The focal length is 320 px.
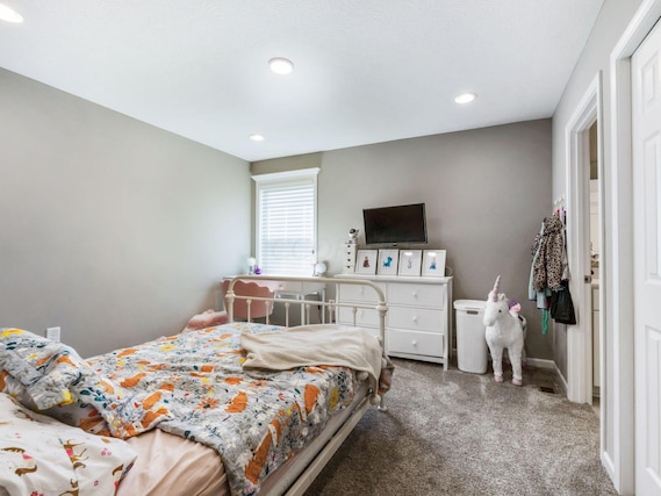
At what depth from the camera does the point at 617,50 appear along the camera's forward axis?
1.40m

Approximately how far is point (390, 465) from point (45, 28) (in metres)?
3.16

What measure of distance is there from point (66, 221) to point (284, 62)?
222cm

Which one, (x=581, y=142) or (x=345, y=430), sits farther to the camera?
(x=581, y=142)

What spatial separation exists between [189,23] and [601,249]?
2596 mm

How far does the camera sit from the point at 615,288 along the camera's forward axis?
4.71 feet

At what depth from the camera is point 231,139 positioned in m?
3.79

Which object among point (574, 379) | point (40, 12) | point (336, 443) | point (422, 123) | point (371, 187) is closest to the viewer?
point (336, 443)

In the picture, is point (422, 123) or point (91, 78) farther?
point (422, 123)

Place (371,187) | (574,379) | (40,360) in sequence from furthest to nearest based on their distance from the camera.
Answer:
(371,187), (574,379), (40,360)

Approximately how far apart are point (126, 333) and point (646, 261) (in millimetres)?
3840

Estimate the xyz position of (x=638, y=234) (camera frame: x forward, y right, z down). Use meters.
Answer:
(1.31, 1.34, -0.06)

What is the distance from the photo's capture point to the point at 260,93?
2.66m

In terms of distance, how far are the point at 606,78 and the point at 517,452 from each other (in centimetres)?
206

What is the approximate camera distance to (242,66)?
2.28 metres

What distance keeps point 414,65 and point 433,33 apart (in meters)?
0.34

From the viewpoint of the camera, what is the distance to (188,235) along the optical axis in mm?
3758

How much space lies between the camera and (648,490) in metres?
1.24

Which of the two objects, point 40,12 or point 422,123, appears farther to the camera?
point 422,123

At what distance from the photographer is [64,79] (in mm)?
2526

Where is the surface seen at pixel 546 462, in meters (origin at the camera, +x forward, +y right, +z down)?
(1.62, 1.15, 1.14)

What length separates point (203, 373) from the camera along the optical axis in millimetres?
1530

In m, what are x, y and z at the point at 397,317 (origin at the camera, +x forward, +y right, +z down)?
(3.22, 0.70, 0.72)
